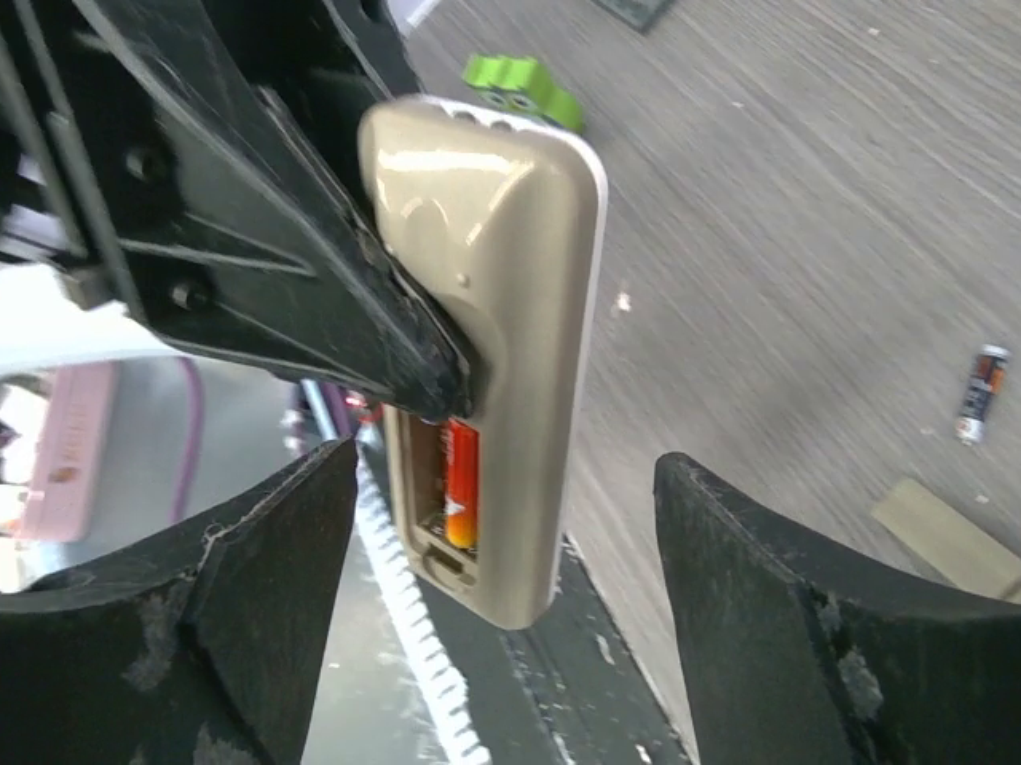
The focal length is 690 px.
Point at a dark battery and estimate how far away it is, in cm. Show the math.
Position in the image: (993, 359)
Endpoints: (963, 441), (997, 346)
Size in the image = √((997 − 963)² + (441 − 346)²) = 101 px
Physical size ≈ 4.3 cm
Distance = focal length × physical size ÷ size in the image = 690 × 4.3 ÷ 101 = 29.4 cm
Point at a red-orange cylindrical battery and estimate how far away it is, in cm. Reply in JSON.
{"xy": [463, 437], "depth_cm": 14.5}
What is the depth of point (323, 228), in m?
0.123
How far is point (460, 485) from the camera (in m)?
0.154
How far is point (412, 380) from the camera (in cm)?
12.9
